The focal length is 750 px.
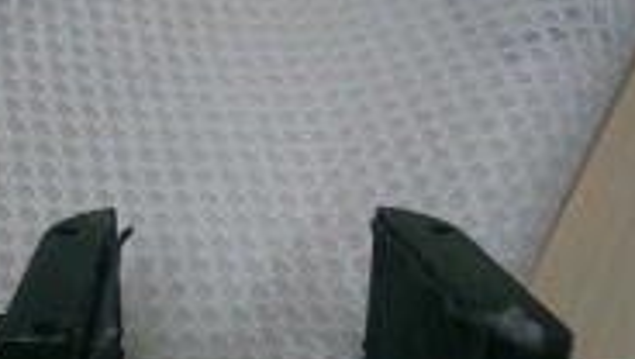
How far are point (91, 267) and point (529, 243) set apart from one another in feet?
0.320

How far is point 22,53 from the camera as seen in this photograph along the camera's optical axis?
158 mm

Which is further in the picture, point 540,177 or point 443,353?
point 540,177

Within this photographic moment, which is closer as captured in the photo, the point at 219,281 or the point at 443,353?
the point at 443,353

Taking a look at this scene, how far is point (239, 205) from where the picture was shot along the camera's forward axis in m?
0.150

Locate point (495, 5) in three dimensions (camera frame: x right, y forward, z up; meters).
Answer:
(0.038, 0.179, 0.039)

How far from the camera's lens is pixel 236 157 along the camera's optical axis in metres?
0.159

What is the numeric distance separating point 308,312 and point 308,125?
4.9 cm

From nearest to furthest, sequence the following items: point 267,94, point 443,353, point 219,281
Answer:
point 443,353, point 219,281, point 267,94

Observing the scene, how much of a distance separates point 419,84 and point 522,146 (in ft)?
0.088

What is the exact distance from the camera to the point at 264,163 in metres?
0.159

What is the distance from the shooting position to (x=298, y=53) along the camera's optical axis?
6.97 inches

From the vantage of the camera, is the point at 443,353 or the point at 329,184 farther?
the point at 329,184

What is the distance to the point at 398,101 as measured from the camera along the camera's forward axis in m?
0.169

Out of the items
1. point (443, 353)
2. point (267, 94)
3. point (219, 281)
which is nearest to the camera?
point (443, 353)

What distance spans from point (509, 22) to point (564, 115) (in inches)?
0.97

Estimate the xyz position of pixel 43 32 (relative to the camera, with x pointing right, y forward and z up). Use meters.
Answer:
(-0.061, 0.161, 0.033)

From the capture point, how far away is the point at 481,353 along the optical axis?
0.246 feet

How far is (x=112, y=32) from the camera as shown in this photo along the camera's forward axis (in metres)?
0.167

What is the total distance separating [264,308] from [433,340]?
0.174ft

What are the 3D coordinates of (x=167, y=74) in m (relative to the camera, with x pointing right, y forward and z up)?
(-0.034, 0.166, 0.024)

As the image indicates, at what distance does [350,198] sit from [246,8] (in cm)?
5.8

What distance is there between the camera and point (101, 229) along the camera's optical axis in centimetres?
9.0
